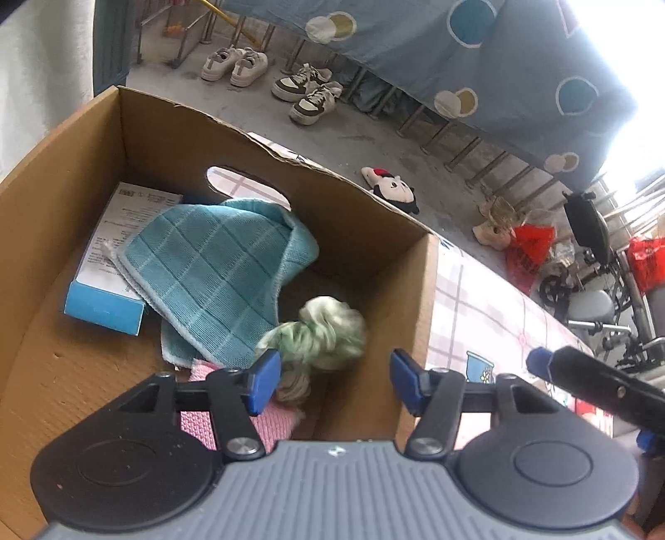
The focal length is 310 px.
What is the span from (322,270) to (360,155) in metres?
0.940

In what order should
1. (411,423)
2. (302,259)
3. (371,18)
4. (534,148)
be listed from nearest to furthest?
(411,423) → (302,259) → (371,18) → (534,148)

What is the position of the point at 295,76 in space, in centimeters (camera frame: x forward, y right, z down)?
(100.4, -16.3, -79.4)

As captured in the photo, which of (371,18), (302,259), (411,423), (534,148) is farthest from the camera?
(534,148)

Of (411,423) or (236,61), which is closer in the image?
(411,423)

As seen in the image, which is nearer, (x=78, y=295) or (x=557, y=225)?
(x=78, y=295)

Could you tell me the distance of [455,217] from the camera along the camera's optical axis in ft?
3.969

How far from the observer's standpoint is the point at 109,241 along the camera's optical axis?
19.8cm

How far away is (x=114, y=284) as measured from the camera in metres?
0.188

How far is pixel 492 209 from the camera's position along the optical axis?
3.770 ft

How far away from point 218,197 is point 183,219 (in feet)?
0.129

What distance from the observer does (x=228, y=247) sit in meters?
0.219

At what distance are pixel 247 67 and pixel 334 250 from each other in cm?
109.2

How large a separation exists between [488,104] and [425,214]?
54.5cm

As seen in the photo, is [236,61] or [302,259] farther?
[236,61]

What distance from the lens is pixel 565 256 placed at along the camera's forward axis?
124.7 centimetres

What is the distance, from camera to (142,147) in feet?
0.682

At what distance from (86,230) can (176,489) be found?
266 mm

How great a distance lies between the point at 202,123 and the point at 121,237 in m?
0.112

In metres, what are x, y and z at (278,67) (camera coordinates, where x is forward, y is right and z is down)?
(1.123, -0.265, -0.956)

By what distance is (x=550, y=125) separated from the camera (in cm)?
95.5

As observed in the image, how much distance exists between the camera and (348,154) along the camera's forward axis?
106.6cm

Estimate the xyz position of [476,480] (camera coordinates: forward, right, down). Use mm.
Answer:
(48, 28, 39)
